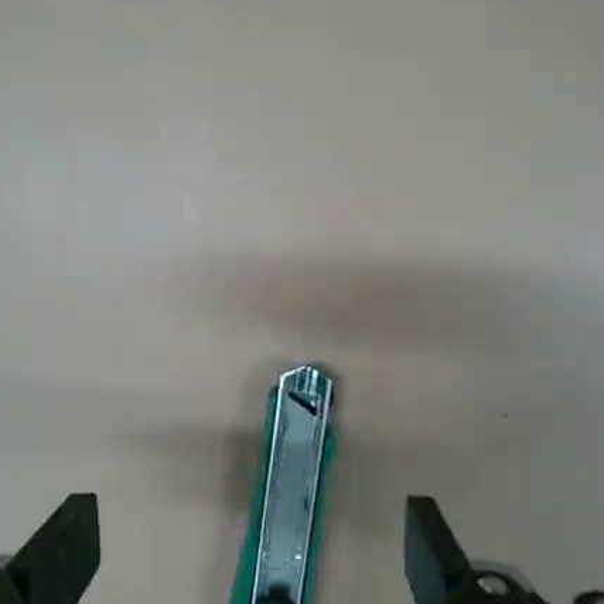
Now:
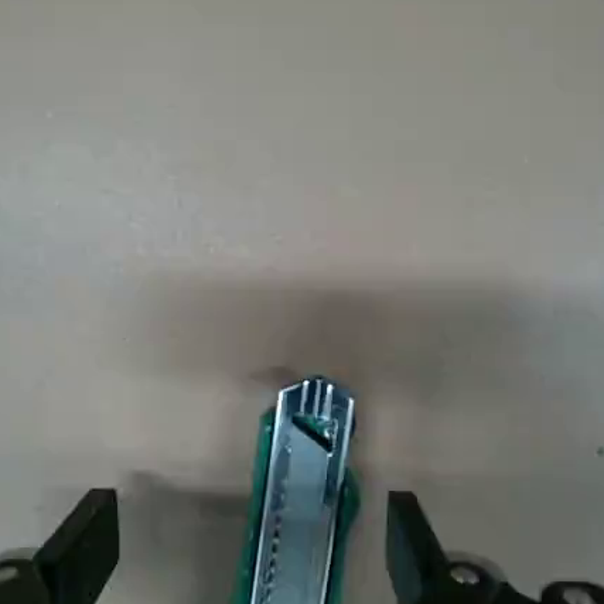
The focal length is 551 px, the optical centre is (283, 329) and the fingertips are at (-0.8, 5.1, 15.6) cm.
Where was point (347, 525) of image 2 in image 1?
[326, 464]
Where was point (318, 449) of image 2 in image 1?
[308, 413]
